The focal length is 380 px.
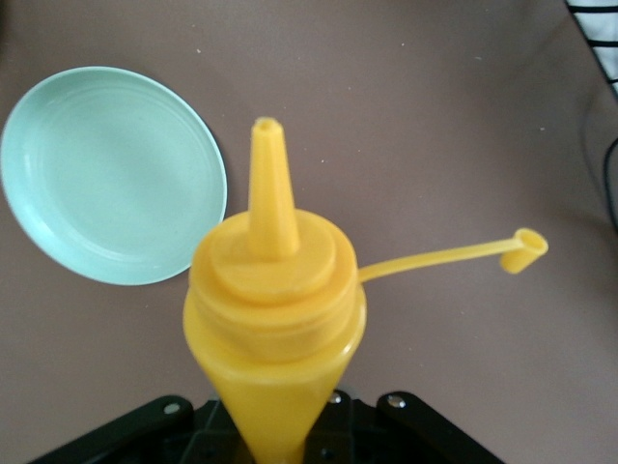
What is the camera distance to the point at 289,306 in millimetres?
98

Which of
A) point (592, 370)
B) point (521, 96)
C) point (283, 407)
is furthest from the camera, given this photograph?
point (592, 370)

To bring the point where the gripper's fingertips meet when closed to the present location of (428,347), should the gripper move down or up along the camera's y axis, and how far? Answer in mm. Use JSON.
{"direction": "down", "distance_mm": 75}

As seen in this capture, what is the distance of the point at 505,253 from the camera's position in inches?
15.50

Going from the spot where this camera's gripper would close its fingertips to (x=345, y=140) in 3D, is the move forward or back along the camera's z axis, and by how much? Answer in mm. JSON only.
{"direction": "forward", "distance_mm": 198}

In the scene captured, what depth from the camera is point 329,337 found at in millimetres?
102

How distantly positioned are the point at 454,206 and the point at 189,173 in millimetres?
269

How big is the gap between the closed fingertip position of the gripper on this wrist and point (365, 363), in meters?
0.305

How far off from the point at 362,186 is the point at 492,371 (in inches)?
11.41

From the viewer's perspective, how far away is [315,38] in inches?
13.09

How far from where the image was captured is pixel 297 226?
4.24 inches

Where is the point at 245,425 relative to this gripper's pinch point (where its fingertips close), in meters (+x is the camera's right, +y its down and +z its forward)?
(-0.007, -0.008, -0.064)

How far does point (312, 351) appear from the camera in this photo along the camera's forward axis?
0.103 m

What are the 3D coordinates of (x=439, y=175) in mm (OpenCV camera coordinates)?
(130, -59, 378)

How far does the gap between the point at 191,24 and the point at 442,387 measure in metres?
0.478

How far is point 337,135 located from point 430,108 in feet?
0.303

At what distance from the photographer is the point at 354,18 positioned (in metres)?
0.330

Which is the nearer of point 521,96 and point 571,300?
point 521,96

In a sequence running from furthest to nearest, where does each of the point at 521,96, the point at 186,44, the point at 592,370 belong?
1. the point at 592,370
2. the point at 521,96
3. the point at 186,44

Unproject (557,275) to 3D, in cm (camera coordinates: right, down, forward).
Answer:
(28.0, 4.8, 42.1)

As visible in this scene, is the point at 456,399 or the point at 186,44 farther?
the point at 456,399

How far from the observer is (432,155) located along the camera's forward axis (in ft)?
1.215

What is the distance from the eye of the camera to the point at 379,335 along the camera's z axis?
43.2 centimetres

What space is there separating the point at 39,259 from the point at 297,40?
33.9 centimetres

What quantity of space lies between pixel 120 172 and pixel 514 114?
386 mm

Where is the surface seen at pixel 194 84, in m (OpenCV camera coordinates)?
(-0.106, -0.136, 0.339)

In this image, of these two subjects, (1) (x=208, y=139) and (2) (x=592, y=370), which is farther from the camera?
(2) (x=592, y=370)
